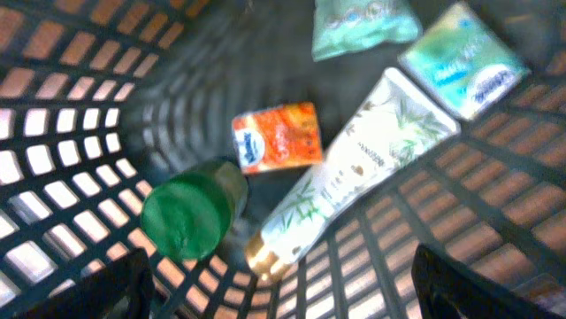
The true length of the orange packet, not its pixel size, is 7.9 cm.
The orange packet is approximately 5.4 cm in width.
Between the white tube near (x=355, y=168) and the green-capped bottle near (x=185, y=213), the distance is 13.7 cm.
